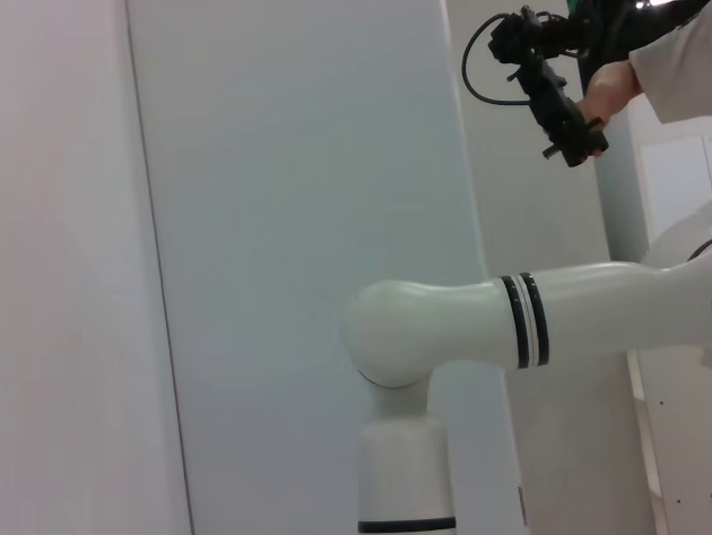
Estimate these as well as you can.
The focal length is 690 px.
Estimate the camera's range to the surface at 252,305. ~82.0 centimetres.
Taking the surface at 102,372 as the reference, how far behind it is the surface at 187,515 in depth? ~12.4 centimetres.
Distance from camera to the surface at 37,169: does it exceed 30 centimetres? Yep.
Is the surface at 433,67 at a shallower depth than the surface at 570,260? Yep.
What's the distance to the surface at 318,387 from the camera position? ~80.7 centimetres.
How much distance lies between the surface at 433,67 and the surface at 102,372, point to point? ~50.1 centimetres.
